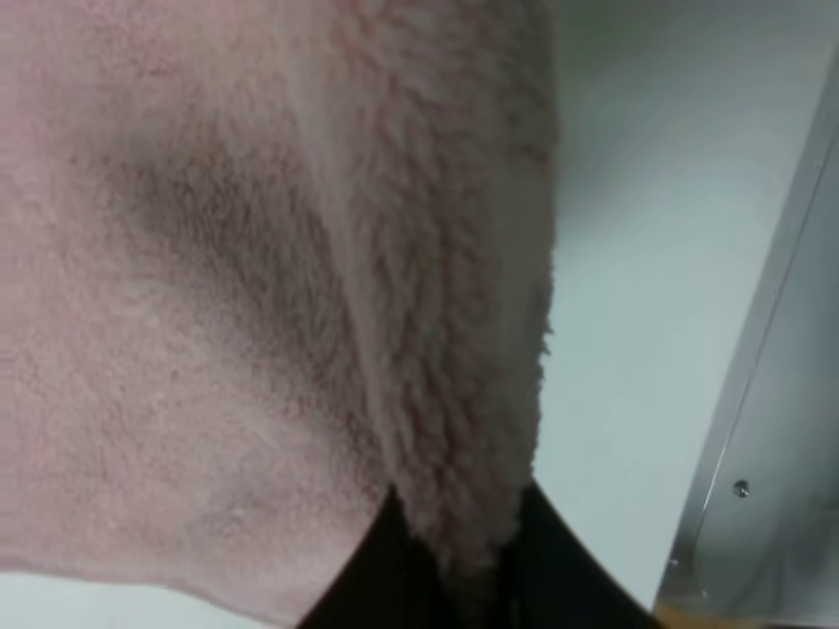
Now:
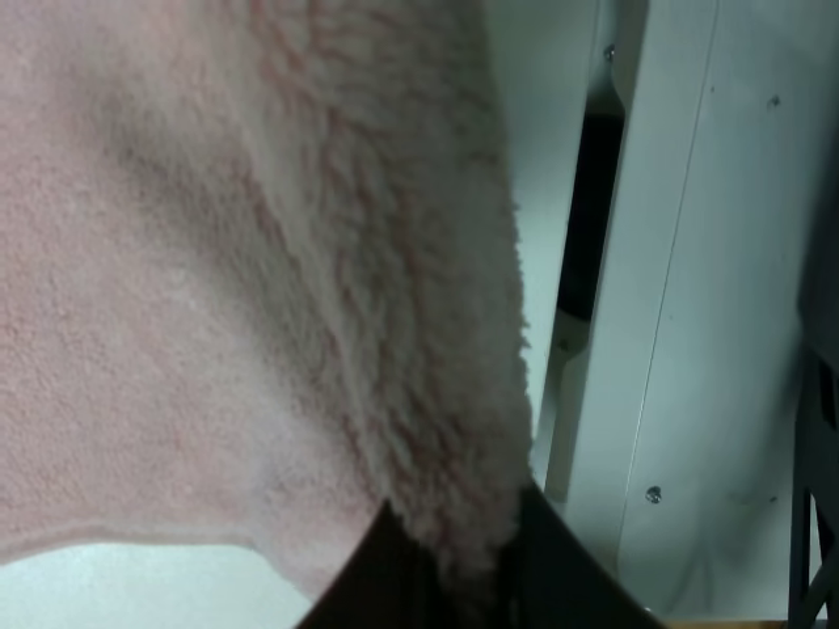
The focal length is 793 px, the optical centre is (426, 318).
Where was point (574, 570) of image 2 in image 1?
on the gripper
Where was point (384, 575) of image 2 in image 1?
on the gripper
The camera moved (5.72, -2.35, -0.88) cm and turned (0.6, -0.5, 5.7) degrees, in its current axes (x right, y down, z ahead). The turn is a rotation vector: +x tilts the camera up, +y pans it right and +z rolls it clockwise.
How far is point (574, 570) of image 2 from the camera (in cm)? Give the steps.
Match in image 1: it moves with the camera, so can't triangulate
Depth ≈ 8.9 cm
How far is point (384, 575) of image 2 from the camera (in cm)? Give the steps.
Match in image 1: it moves with the camera, so can't triangulate
Depth ≈ 8.8 cm
